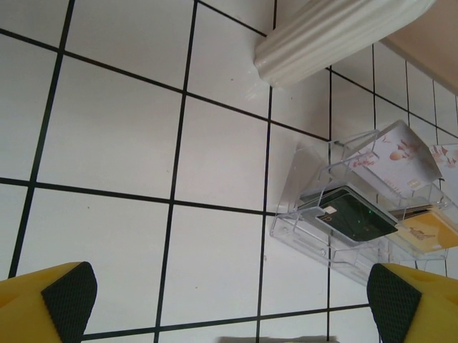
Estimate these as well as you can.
Which way is the pale card at pixel (401,153) from the gripper, left or right?
Answer: right
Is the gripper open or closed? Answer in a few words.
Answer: It is open.
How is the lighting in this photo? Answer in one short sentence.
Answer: The lighting is fairly even but a little dim, with soft shadows on the white tiles.
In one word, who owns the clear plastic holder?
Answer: Unknown
